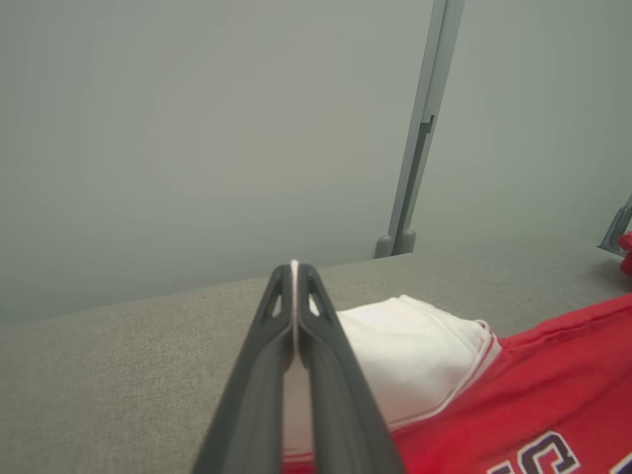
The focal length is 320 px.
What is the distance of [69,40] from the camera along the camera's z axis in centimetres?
32.2

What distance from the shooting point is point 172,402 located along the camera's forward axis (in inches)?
7.98

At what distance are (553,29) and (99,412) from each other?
0.806 meters

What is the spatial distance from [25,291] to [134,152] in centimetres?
25.6

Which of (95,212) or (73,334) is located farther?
(95,212)

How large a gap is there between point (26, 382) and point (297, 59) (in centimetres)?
43.1

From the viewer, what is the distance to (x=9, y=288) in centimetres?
40.6

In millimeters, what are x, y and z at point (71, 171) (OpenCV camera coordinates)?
(-299, -81, 377)

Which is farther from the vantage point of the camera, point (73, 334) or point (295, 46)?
point (295, 46)

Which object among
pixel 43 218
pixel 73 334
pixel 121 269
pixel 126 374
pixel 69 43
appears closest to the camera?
pixel 126 374

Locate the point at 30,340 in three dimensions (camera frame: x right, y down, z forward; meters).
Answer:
(-0.231, 0.083, 0.239)

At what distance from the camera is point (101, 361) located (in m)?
0.227

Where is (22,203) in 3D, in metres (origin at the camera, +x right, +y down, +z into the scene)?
(-0.362, -0.042, 0.373)

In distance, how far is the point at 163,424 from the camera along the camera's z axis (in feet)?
0.617

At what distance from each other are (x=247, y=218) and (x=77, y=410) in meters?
0.332

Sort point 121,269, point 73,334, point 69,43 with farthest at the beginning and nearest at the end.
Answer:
point 121,269 → point 69,43 → point 73,334

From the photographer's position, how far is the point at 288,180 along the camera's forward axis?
0.483 metres

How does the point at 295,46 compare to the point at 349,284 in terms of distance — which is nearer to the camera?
the point at 349,284

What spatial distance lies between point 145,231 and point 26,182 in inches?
5.71

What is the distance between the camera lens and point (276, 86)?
1.387ft

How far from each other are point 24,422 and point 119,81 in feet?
1.127

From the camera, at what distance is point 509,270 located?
0.414 metres

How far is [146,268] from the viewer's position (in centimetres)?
46.3
